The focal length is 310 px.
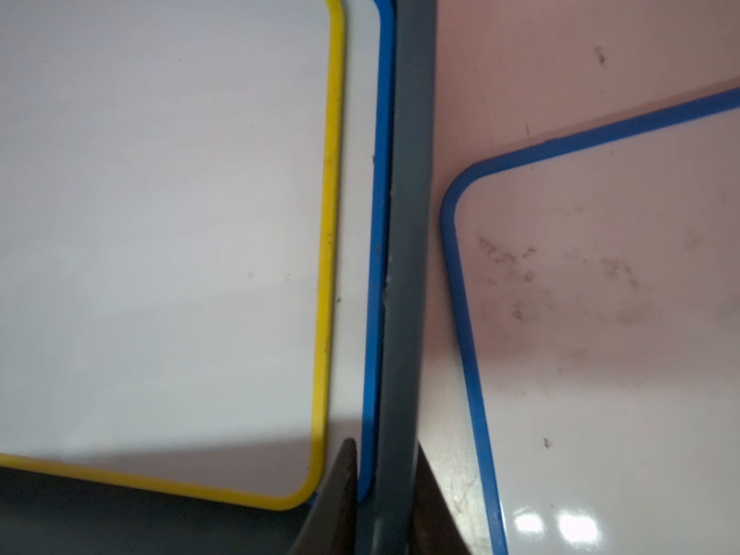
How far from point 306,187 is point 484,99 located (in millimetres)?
84

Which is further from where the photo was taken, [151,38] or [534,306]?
[151,38]

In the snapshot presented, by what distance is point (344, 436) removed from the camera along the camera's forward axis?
0.488 ft

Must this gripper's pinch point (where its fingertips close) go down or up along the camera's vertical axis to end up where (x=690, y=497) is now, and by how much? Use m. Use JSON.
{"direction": "down", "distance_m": 0.024}

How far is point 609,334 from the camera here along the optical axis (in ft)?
0.381

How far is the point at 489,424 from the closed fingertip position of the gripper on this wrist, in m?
0.060

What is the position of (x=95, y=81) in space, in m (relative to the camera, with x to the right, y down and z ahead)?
(-0.133, -0.089, 0.157)

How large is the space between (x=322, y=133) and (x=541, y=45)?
3.80 inches

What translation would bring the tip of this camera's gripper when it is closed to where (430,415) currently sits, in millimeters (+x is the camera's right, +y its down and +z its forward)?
(23, 8, 47)

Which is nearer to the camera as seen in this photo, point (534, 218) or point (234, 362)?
point (534, 218)

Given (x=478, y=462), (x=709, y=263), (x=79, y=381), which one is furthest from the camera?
(x=79, y=381)

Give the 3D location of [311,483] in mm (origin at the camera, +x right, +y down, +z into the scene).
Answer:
(-27, 90, 148)

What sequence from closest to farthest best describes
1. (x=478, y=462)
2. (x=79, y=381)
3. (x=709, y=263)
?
(x=709, y=263)
(x=478, y=462)
(x=79, y=381)

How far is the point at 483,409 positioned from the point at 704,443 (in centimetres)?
7.6

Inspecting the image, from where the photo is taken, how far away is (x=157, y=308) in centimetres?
15.2

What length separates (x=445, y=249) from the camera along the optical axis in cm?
13.3

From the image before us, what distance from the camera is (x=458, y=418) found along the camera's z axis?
13.7 centimetres

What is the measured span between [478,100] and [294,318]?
0.394 feet

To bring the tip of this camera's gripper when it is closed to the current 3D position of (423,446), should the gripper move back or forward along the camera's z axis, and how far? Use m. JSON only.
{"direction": "forward", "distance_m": 0.048}

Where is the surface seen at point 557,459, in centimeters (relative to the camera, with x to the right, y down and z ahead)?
(7.6, 6.9, 12.3)

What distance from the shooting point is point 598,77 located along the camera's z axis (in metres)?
0.118

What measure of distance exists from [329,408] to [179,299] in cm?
8.4

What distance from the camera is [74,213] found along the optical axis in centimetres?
16.3

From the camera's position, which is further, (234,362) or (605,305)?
(234,362)

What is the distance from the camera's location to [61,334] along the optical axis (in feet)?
0.547

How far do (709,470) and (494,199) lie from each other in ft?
0.394

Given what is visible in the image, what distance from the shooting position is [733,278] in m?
0.103
